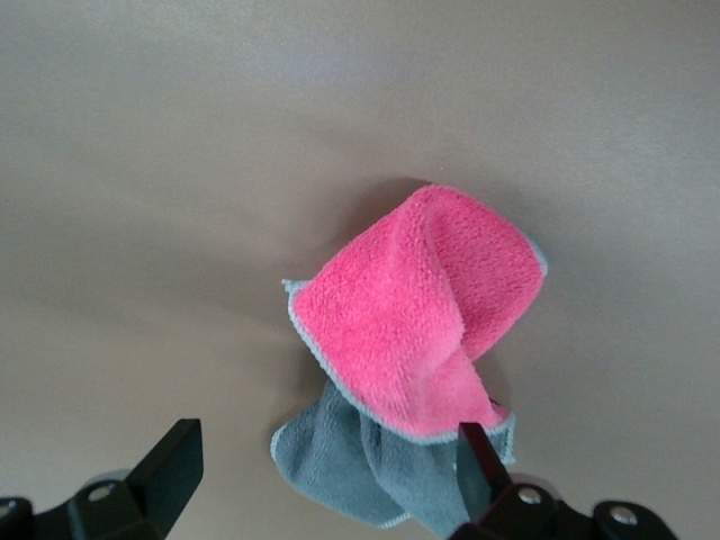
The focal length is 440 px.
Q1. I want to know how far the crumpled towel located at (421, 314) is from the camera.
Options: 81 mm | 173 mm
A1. 173 mm

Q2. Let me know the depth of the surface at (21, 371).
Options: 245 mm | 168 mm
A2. 245 mm

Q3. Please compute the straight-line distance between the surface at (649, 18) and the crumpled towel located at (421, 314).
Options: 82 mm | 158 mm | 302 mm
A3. 158 mm

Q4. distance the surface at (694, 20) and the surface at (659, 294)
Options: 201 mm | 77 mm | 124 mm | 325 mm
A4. 124 mm

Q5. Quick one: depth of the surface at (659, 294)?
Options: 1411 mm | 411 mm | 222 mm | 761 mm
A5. 222 mm

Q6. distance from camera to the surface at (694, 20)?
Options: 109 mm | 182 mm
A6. 182 mm

